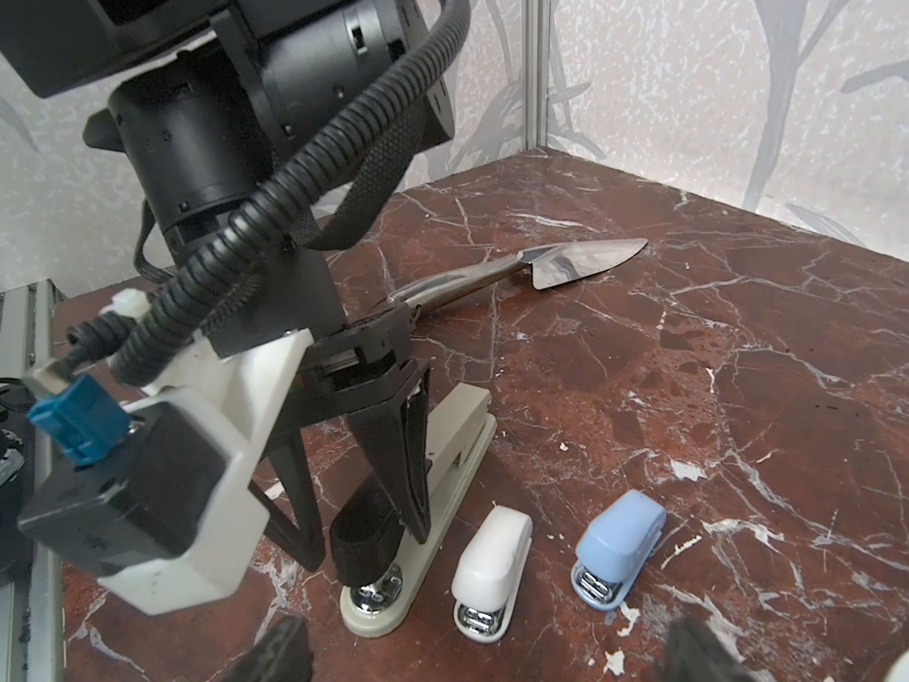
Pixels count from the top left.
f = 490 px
Q: Which direction, left or right, aligns the end effector with the small blue stapler @ <620, 539>? Return JSON.
A: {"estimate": "right"}
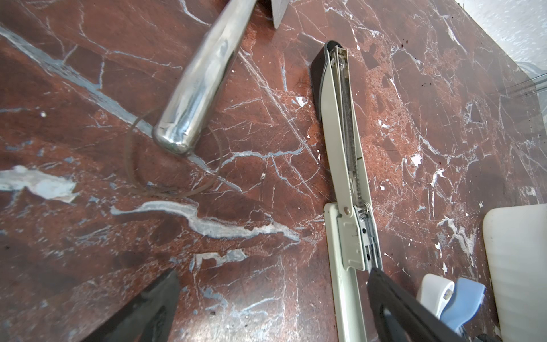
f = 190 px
Q: Which direction, left or right, aligns the end effector with the metal trowel @ <181, 124>? Return JSON.
A: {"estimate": "left"}
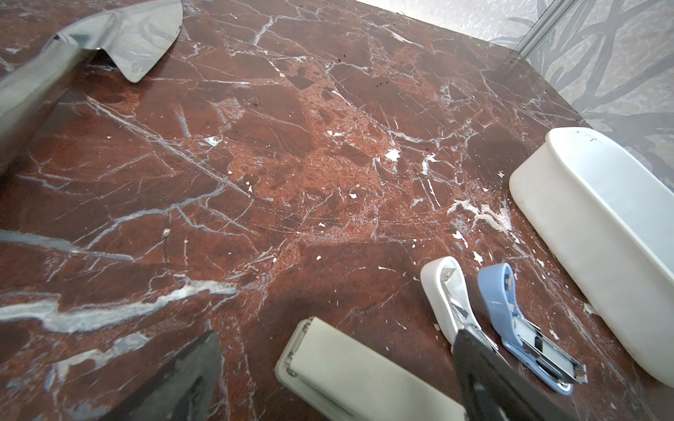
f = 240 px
Q: Which direction, left or right, aligns the end effector with the blue stapler @ <534, 349>? Return JSON.
A: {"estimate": "right"}
